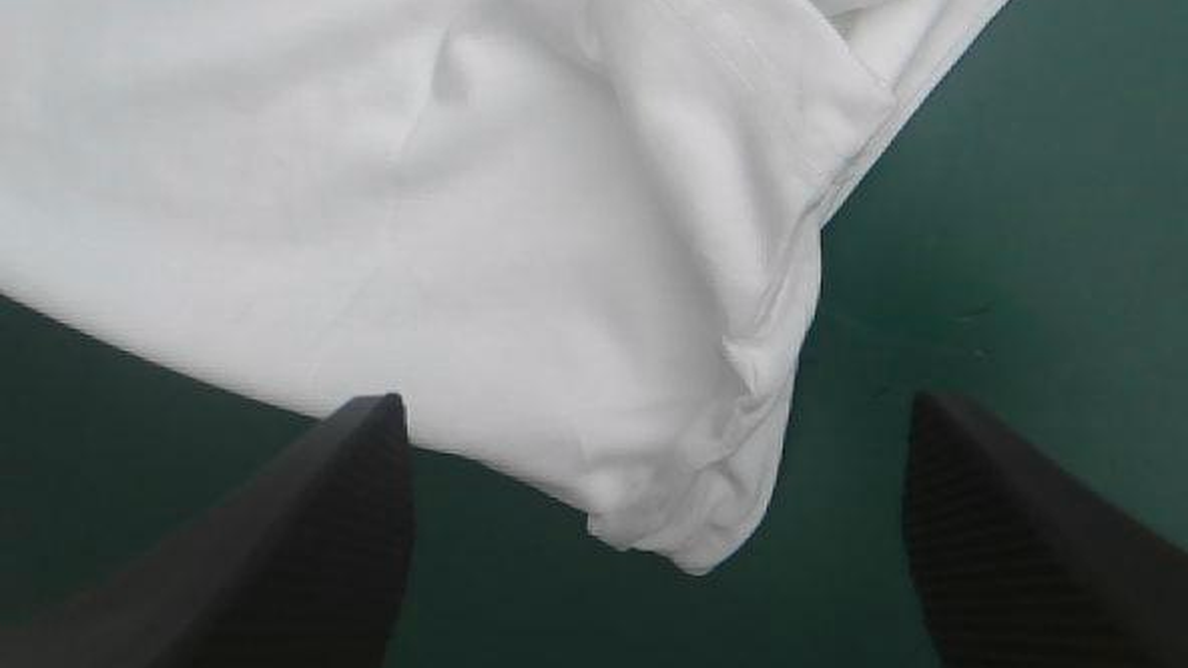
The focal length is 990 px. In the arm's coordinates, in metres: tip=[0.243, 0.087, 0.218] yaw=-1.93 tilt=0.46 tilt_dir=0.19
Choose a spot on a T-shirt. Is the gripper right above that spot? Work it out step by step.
T-shirt: at (402, 111)
Spot straight below the gripper: (755, 364)
Error right in the image ≈ -0.106 m
Error up in the image ≈ 0.062 m
Image right, in the arm's axes = (cos(yaw), sin(yaw)) = (cos(-1.93), sin(-1.93)) = (-0.352, -0.936)
Image up, in the arm's axes = (-sin(yaw), cos(yaw)) = (0.936, -0.352)
Move = error right × image right + error up × image up = -0.106 × (-0.352, -0.936) + 0.062 × (0.936, -0.352) = (0.095, 0.077) m
Goal = tip + move = (0.243, 0.087) + (0.095, 0.077) = (0.338, 0.164) m
Distance to move = √(0.095² + 0.077²) = 0.122 m
Lined up (within 0.02 m)? 0.122 ≥ 0.02, so no
